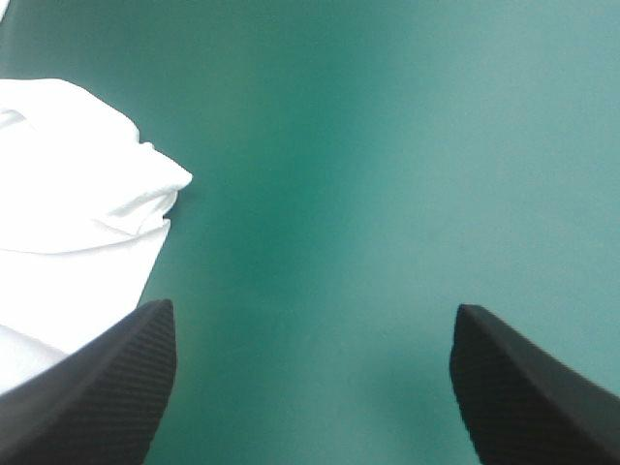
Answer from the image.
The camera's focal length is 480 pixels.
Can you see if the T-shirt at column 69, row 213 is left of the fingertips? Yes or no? yes
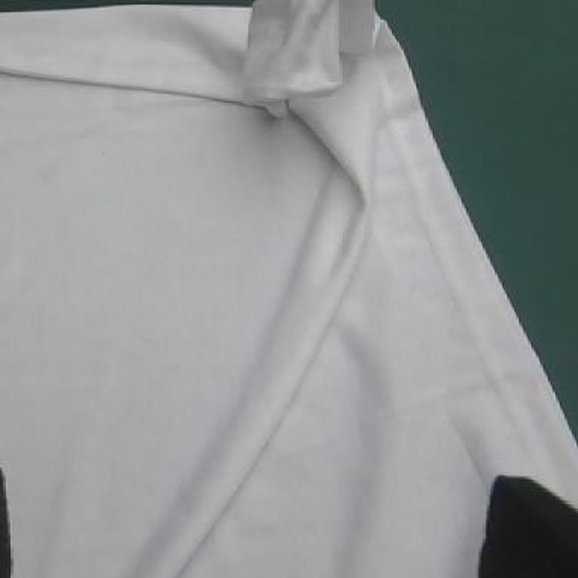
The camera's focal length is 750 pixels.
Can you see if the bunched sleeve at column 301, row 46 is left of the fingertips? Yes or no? no
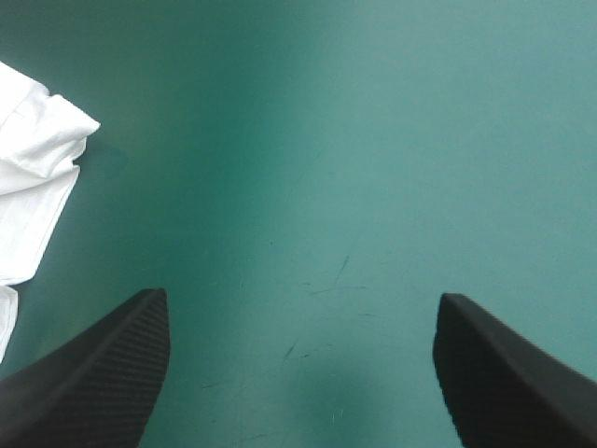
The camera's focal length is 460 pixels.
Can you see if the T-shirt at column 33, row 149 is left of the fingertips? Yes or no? yes
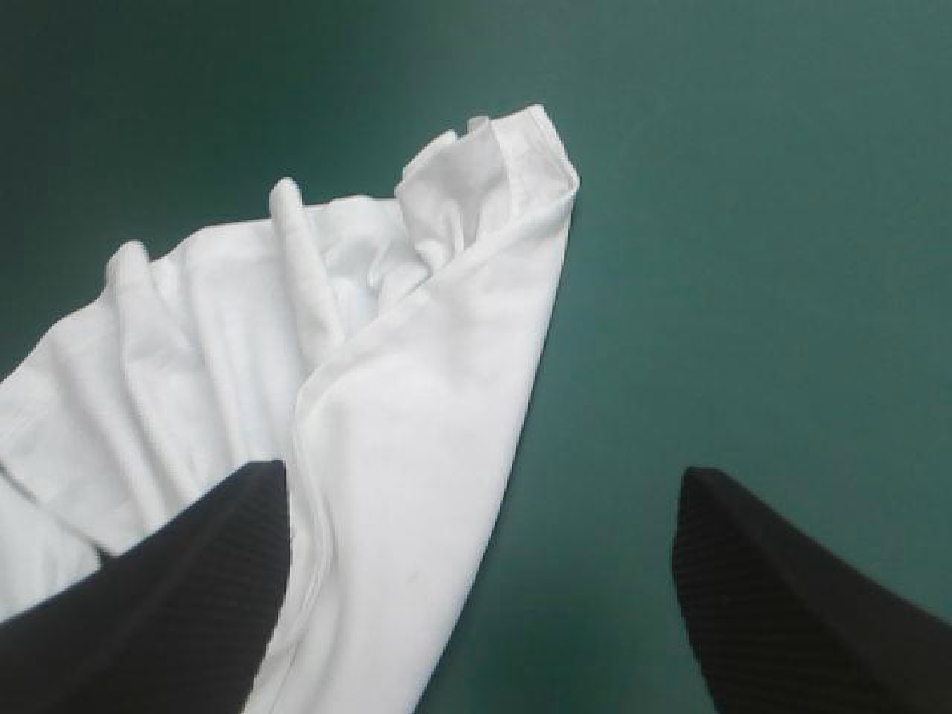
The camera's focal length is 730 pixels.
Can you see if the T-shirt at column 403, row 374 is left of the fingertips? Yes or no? yes
